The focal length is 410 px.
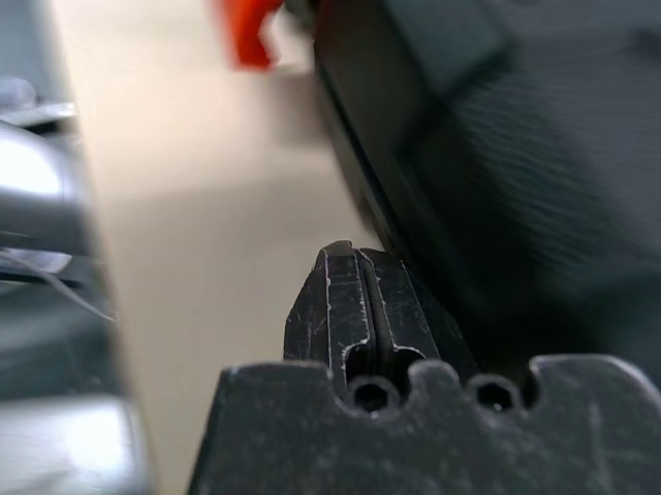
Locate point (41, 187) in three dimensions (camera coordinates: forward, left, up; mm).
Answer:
(289, 207, 43)

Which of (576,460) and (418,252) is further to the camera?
(418,252)

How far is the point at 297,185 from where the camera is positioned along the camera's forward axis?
4.70 inches

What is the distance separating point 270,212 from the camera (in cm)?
11.5

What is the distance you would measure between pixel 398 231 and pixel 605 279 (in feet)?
0.13

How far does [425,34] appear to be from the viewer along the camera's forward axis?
7.4cm

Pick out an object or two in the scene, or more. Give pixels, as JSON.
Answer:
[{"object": "case", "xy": [485, 155]}]

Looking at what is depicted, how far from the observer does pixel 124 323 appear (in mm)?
99

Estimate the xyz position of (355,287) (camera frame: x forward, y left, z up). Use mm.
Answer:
(73, -5, -7)

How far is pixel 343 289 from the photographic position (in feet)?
0.23

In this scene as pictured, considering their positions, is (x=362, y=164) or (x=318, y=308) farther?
(x=362, y=164)

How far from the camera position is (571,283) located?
0.06 m

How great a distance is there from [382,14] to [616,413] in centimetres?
7.5

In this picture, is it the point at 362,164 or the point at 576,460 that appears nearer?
the point at 576,460

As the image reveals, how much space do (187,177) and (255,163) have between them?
21 mm

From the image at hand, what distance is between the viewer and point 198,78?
0.13 metres

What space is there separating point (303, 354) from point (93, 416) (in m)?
0.26

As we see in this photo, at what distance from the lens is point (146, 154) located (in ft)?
0.40
